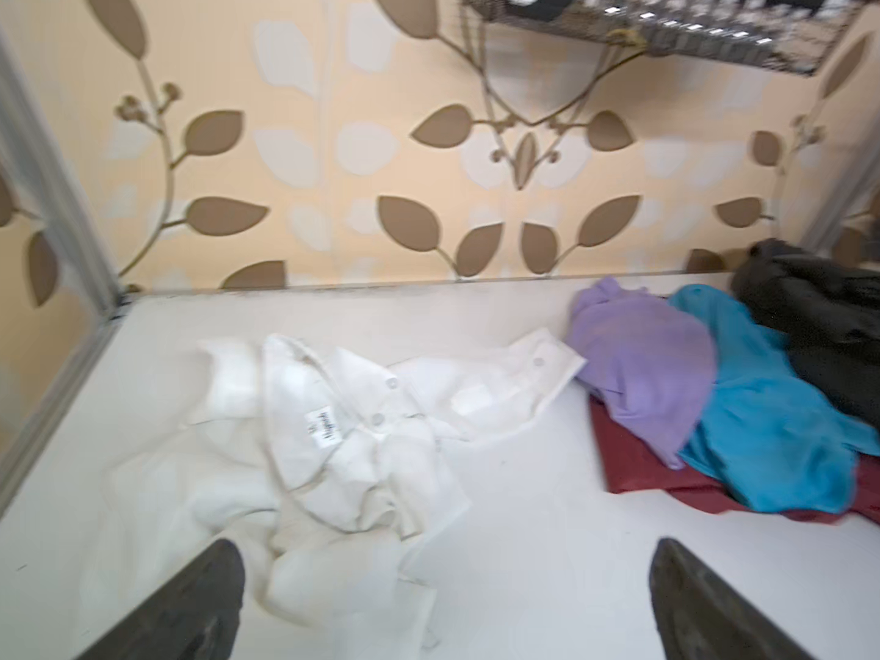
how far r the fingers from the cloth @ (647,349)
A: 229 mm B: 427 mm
B
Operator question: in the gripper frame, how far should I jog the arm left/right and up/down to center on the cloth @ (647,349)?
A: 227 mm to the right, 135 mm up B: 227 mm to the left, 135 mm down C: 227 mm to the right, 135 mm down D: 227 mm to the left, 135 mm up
C
